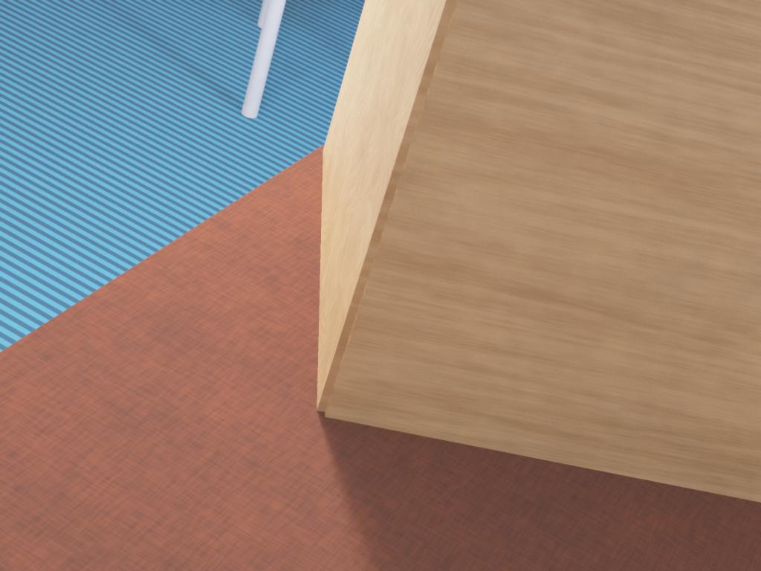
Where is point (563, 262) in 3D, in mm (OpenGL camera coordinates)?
(80, 10, -624)

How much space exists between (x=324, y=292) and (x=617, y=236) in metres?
0.178

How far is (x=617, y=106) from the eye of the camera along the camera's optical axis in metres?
0.582

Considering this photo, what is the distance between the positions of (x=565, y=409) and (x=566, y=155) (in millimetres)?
136

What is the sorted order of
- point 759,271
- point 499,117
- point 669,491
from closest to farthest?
point 499,117
point 759,271
point 669,491

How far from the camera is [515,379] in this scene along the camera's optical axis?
66.0 cm

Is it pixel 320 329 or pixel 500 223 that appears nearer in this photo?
pixel 500 223

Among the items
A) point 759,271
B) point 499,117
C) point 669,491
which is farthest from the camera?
point 669,491

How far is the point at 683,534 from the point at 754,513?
5.0cm

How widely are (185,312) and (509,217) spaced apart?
18.5 cm

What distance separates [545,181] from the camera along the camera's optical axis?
601 mm

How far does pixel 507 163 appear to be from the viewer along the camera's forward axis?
1.955 feet

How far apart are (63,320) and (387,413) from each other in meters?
0.160

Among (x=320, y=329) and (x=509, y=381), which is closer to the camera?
(x=509, y=381)

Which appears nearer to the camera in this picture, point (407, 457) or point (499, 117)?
point (499, 117)

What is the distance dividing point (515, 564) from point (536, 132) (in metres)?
0.188

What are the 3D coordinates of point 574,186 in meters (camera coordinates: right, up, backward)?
(0.082, 0.042, -0.603)

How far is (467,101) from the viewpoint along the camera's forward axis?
0.579 metres

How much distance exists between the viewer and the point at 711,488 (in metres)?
0.700

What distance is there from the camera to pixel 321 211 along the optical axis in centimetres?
82.3

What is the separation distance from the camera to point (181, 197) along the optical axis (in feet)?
7.194

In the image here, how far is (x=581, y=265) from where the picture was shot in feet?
2.051

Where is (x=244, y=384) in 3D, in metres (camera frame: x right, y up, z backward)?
(-0.064, -0.047, -0.674)
